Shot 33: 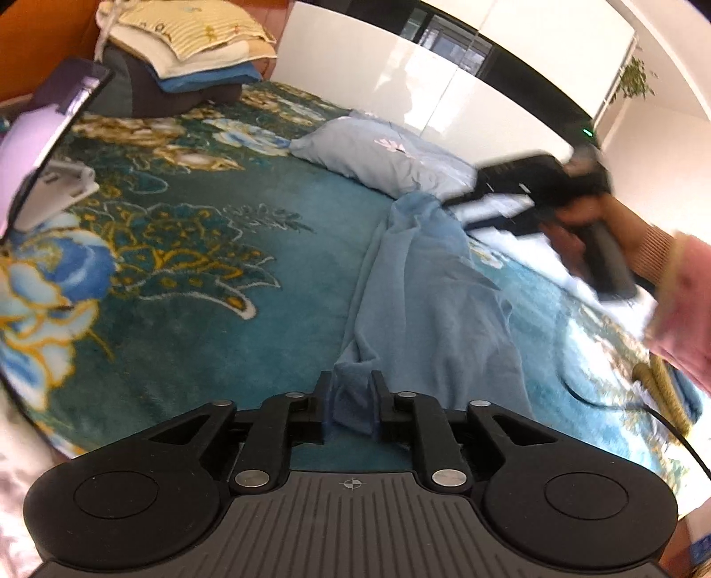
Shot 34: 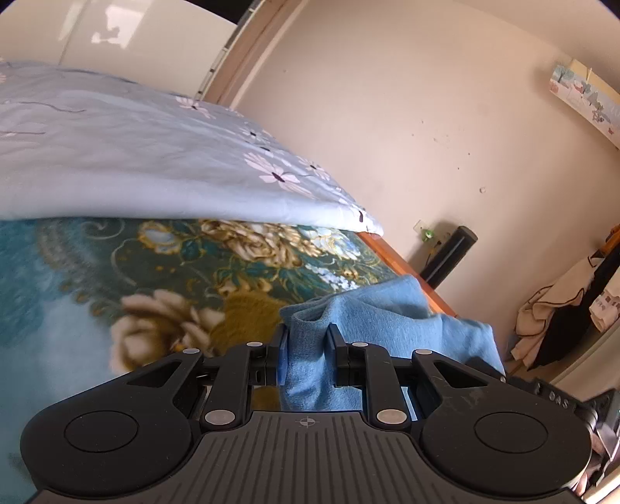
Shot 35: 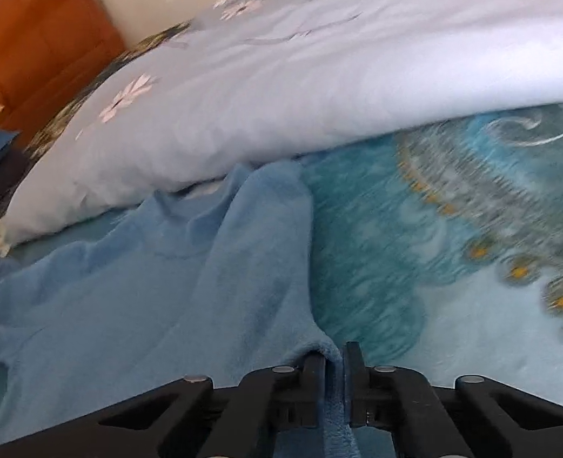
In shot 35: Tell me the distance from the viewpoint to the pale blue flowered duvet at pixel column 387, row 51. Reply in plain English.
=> Looks like 11.4 inches.
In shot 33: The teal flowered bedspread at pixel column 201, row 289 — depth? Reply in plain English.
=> Around 8.5 inches.
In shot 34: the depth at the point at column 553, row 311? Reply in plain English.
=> Somewhere near 47.9 inches.
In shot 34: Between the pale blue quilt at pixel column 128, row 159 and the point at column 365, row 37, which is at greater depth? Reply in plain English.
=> I'd go with the point at column 365, row 37.
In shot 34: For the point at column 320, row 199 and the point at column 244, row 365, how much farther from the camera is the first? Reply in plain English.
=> Approximately 28.4 inches.
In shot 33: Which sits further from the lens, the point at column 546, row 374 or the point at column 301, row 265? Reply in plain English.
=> The farther one is the point at column 546, row 374.
